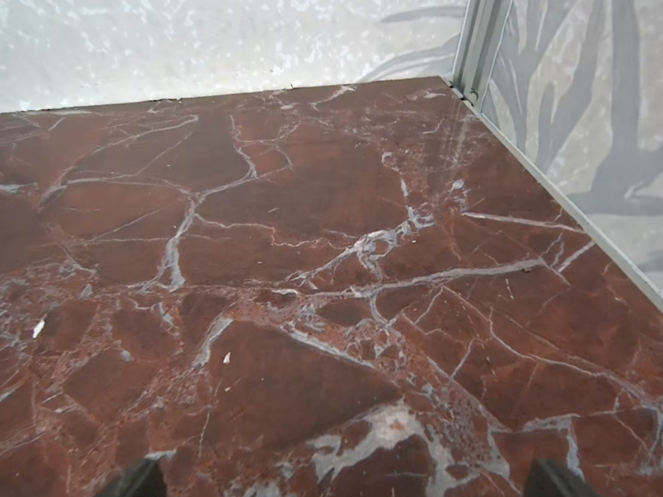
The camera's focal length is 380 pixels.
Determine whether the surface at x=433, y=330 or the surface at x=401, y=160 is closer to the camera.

the surface at x=433, y=330

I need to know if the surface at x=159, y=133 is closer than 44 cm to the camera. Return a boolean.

true

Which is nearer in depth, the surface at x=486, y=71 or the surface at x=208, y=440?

the surface at x=208, y=440

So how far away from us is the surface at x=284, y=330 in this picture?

20.8 cm

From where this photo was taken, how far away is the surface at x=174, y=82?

40.8 cm

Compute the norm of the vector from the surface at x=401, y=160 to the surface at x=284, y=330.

17.4 cm

